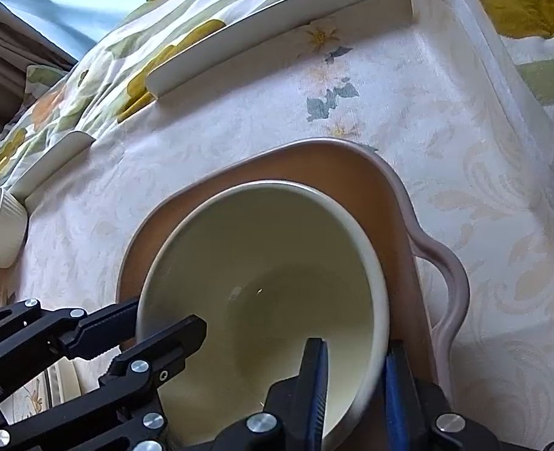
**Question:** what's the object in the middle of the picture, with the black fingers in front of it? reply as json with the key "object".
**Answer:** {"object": "cream bowl"}

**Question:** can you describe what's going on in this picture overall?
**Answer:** a cream bowl is sitting inside a brownish-pink dish with a looped handle, on a pale surface with a faint floral pattern. black gripper parts reach in from the bottom and left. some brightly patterned fabric shows along the top.

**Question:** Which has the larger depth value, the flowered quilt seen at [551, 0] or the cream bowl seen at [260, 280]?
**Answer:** The flowered quilt.

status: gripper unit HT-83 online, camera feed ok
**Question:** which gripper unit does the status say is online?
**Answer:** unit HT-83

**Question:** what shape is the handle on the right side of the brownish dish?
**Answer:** it's a curved loop.

